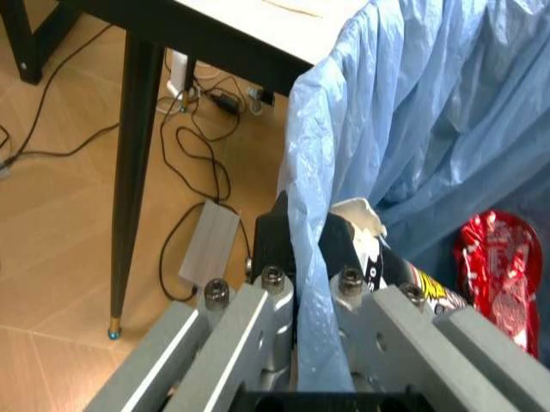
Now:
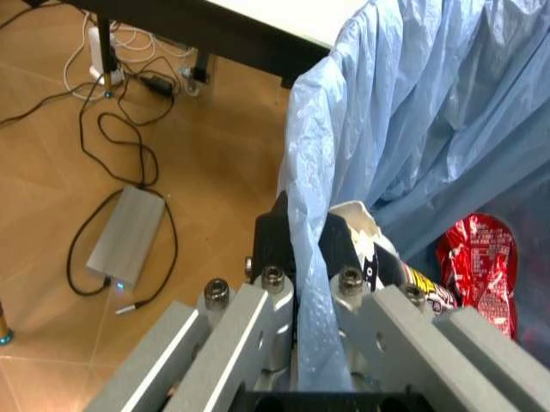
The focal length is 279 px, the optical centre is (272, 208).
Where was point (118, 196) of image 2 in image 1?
[198, 210]
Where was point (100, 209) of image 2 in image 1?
[182, 219]
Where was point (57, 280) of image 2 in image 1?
[151, 284]
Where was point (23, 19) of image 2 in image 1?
[107, 34]
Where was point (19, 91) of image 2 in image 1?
[109, 103]
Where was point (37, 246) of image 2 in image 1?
hidden
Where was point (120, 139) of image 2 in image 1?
[196, 153]
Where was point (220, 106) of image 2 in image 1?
[280, 126]
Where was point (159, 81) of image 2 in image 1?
[227, 99]
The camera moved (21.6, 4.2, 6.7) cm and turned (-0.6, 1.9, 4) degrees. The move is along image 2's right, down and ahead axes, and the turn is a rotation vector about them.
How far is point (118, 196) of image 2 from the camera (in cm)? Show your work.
Same point in image 1: (198, 210)
Lens distortion: small
Corrected for the turn = (198, 210) rotated by (0.6, -1.9, -4) degrees = (188, 213)
Parallax in x = 188 - 118 = 70 px
Pixels from centre = 188 - 272 = -84 px
Depth = (focal length · move right - pixels from centre · move ahead) / parallax = (279 · 21.6 - (-84) · 6.7) / 70 = (6026.4 - (-562.8)) / 70 = 6589.2 / 70 = 94.1 cm
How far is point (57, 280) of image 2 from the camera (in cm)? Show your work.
Same point in image 1: (151, 284)
Lens distortion: small, but non-square pixels can throw off triangulation
Estimated depth ≈ 76.4 cm
